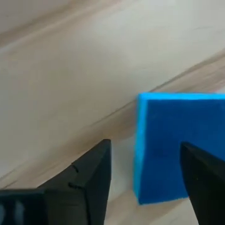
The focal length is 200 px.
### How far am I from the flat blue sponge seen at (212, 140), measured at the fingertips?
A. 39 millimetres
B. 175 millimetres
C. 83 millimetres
A.

